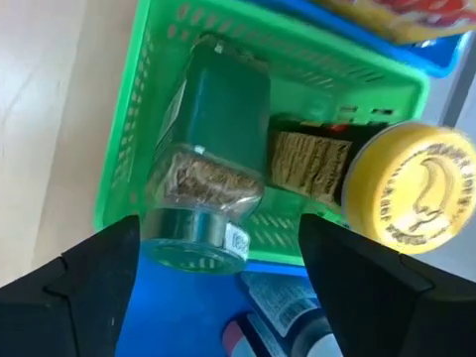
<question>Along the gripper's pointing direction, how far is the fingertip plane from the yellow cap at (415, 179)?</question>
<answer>0.3 inches.</answer>
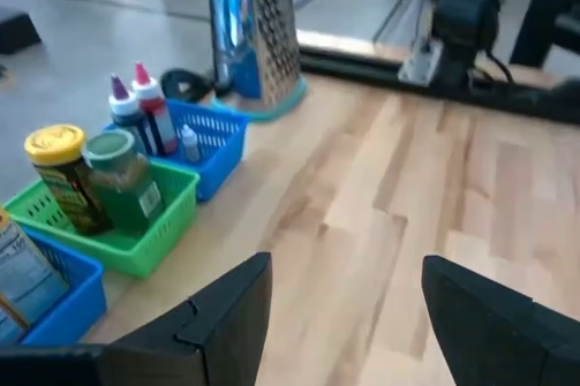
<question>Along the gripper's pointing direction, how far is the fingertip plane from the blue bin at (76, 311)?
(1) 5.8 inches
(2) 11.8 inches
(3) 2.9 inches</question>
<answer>1</answer>
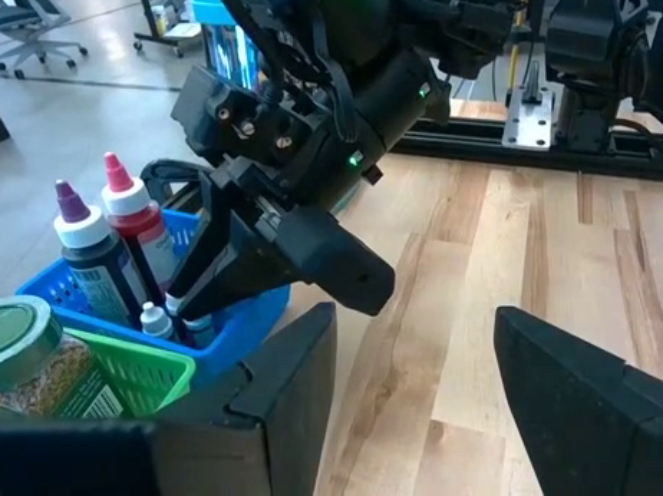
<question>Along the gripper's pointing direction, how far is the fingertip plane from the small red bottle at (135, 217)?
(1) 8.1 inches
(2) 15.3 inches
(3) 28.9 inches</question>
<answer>1</answer>
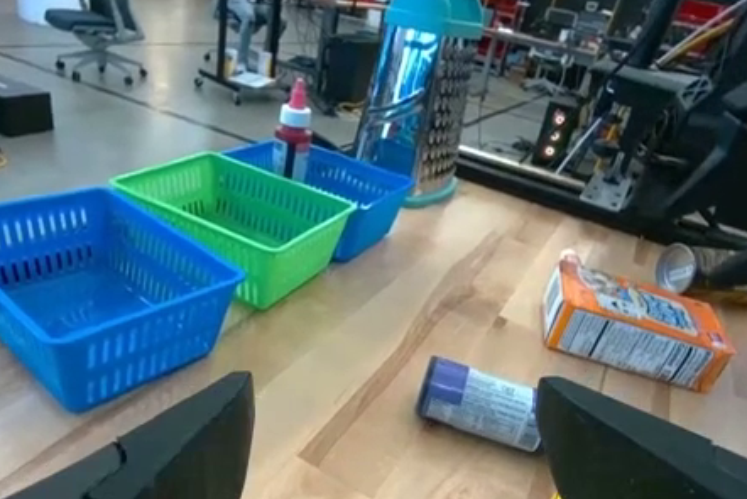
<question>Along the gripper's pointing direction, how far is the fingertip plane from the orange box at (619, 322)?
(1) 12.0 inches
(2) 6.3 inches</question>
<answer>1</answer>
